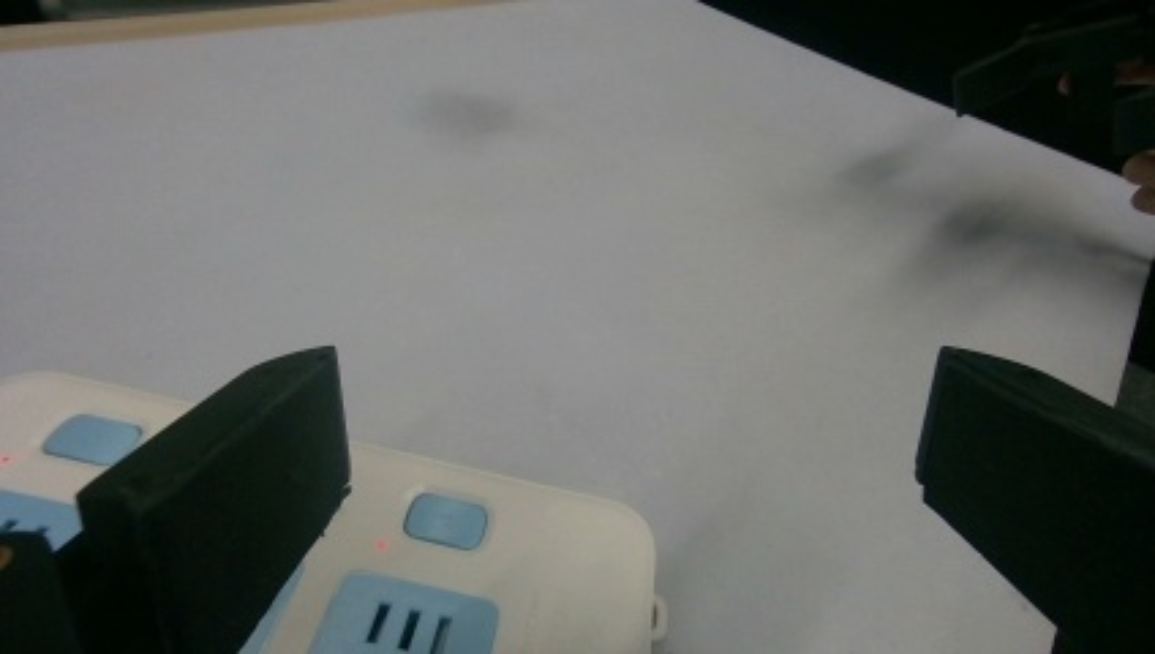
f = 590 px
> What's the z-distance of the switch @ (x=445, y=521) from the camera?
The switch @ (x=445, y=521) sits about 0.140 m away.
> Give me the longest visible dimension of the switch @ (x=445, y=521).
About 0.019 m, I think.
> How wide does the switch @ (x=445, y=521) measure?
Maybe 0.011 m.
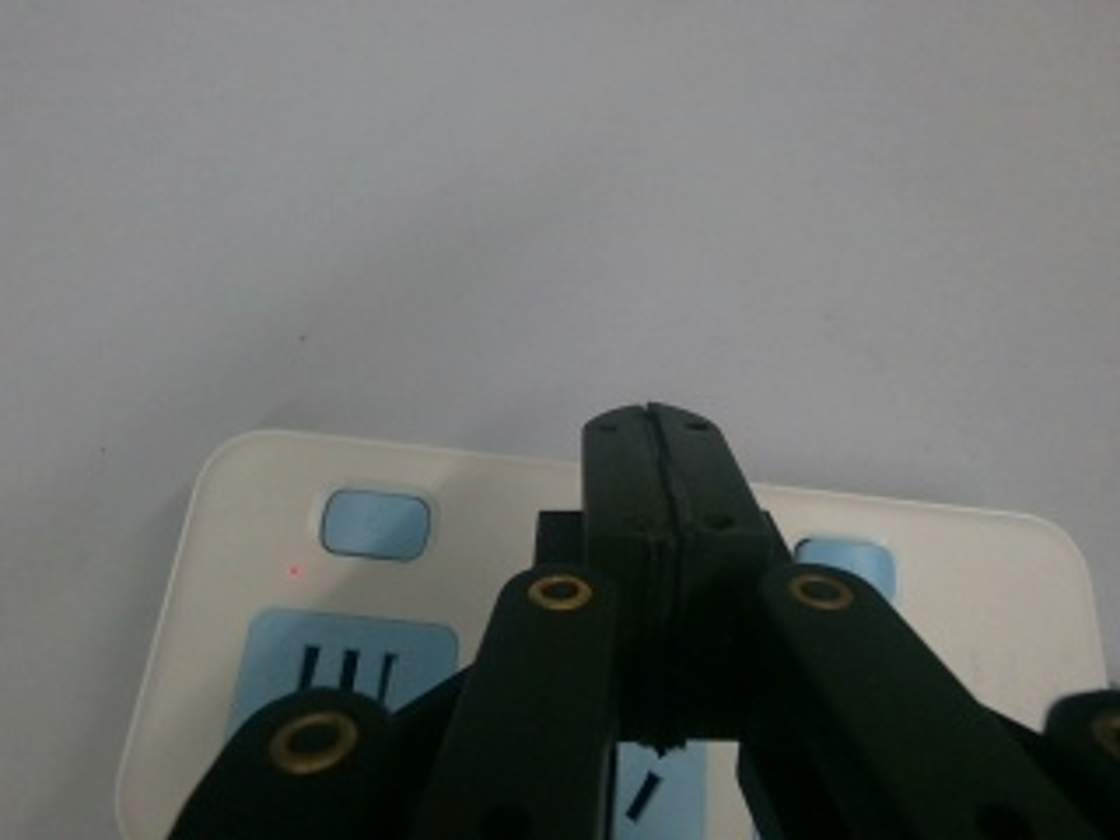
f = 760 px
> What's the z-distance of the switch @ (x=376, y=523) from the camera?
The switch @ (x=376, y=523) sits about 0.138 m away.
